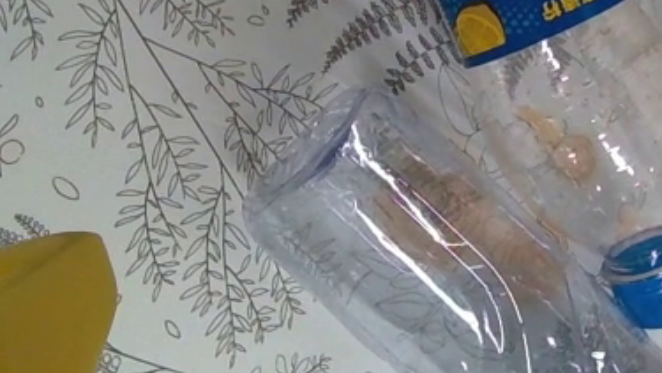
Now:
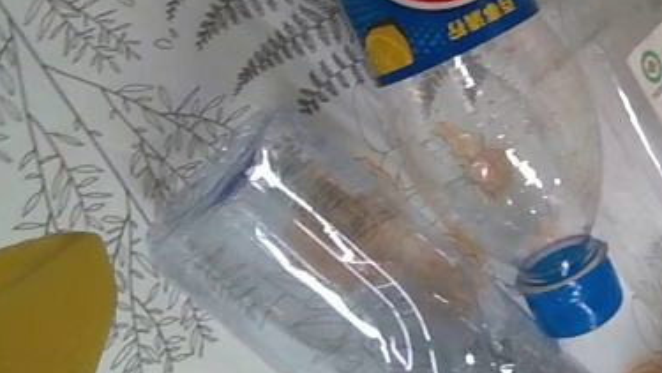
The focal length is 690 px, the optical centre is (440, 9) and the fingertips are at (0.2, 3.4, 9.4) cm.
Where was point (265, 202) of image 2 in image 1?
[356, 178]
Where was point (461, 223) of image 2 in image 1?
[546, 208]
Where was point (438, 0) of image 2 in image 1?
out of view
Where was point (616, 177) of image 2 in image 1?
out of view
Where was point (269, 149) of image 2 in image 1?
[358, 126]
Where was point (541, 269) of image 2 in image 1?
[628, 258]
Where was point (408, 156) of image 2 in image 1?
[493, 139]
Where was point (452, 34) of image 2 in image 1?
[547, 14]
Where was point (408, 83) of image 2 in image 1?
[495, 66]
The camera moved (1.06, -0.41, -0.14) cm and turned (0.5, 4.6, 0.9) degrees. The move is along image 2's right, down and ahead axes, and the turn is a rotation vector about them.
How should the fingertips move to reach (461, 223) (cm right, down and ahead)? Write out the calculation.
Match in image 1: (546, 208)
Lens distortion: small
Without the rotation = (546, 208) rotated by (-0.5, -4.6, -0.9) degrees = (493, 211)
Shift in x = 493 - 461 = 32 px
Pixels from centre = 493 - 440 = 53 px
Depth = (focal length * move right - pixels from centre * move ahead) / shift = (690 * 1.06 - 53 * (-0.14)) / 32 = (731.4 - (-7.42)) / 32 = 738.82 / 32 = 23.1 cm
Right of the camera = (x - centre x) * depth / focal length = (461 - 440) * 23.1 / 690 = 0.7 cm
Down from the camera = (y - centre y) * depth / focal length = (223 - 9) * 23.1 / 690 = 7.2 cm
From the fingertips = (right, down, depth) - fingertips = (0.7, 7.2, 23.1) - (0.2, 3.4, 9.4) = (0.5, 3.8, 13.7) cm
Would the fingertips close on that exact spot? no
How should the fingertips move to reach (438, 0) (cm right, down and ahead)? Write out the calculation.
Match in image 1: out of view, so can't triangulate
Depth: about 19.3 cm
Right of the camera = (x - centre x) * depth / focal length = (438 - 440) * 19.3 / 690 = -0.1 cm
Down from the camera = (y - centre y) * depth / focal length = (0 - 9) * 19.3 / 690 = -0.3 cm
From the fingertips = (right, down, depth) - fingertips = (-0.1, -0.3, 19.3) - (0.2, 3.4, 9.4) = (-0.3, -3.7, 9.9) cm
Would the fingertips close on that exact spot? no
